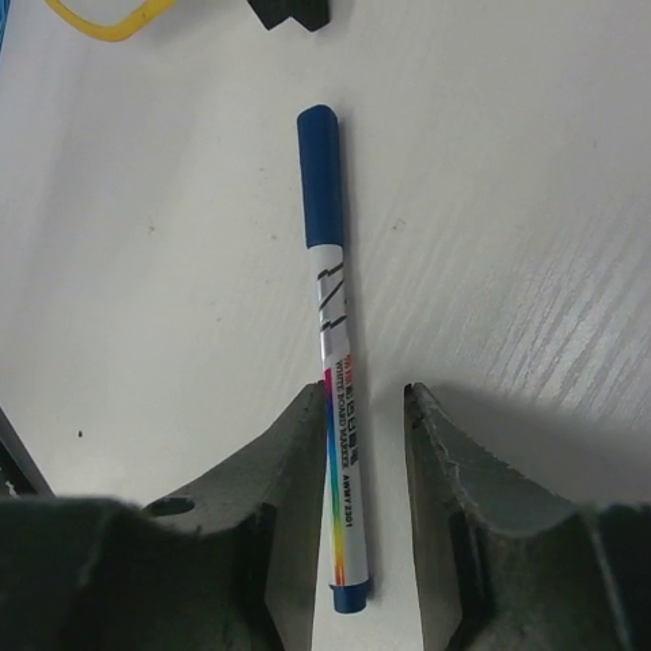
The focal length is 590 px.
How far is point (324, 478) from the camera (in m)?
0.16
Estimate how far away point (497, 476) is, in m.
0.09
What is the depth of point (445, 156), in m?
0.15
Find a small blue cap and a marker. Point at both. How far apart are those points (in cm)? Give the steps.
Small blue cap: at (349, 596), depth ≈ 15.6 cm
Marker: at (318, 125), depth ≈ 17.2 cm
Gap across the image ≈ 13.2 cm
Depth gap = 17.2 - 15.6 = 1.6 cm
Distance = √(gap across the image² + depth gap²) = √(13.2² + 1.6²) = 13.3 cm
